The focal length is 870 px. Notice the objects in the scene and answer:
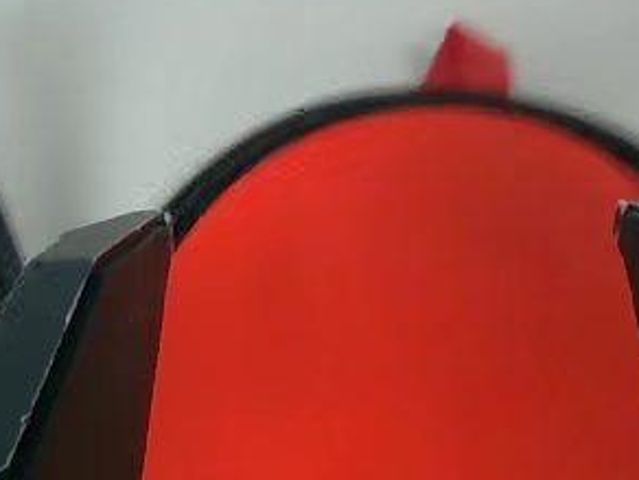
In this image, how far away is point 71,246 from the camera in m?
0.08

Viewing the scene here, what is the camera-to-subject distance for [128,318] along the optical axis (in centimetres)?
8.1

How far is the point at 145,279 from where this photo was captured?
3.49 inches

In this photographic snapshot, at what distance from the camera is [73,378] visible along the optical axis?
0.07 metres

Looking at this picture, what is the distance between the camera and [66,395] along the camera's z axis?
66mm
